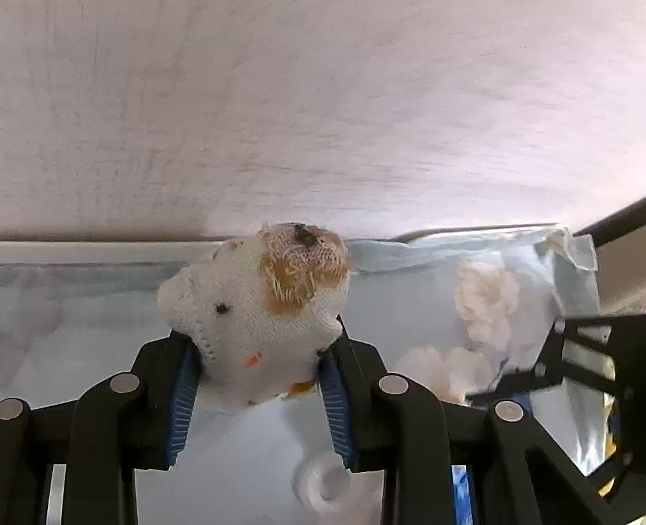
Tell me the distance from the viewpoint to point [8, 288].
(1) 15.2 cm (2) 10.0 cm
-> 1
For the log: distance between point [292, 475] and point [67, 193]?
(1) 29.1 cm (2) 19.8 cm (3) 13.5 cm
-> 2
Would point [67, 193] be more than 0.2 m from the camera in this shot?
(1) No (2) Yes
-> 1
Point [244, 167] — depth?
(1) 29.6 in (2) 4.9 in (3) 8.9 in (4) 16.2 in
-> 2
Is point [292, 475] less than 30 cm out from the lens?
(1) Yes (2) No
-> 1
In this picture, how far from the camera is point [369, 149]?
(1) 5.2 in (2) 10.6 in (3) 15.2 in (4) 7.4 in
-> 1
